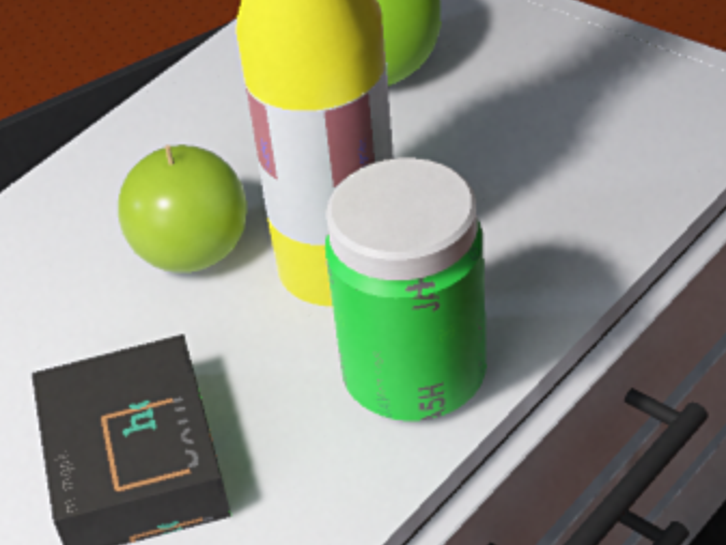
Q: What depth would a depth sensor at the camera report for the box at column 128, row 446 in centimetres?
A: 56.2 cm
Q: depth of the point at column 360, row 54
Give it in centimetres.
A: 56.1 cm
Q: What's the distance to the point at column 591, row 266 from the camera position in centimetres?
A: 65.6 cm
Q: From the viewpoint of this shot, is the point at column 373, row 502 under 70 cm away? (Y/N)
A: Y
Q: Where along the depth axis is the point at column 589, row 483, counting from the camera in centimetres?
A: 68.0 cm
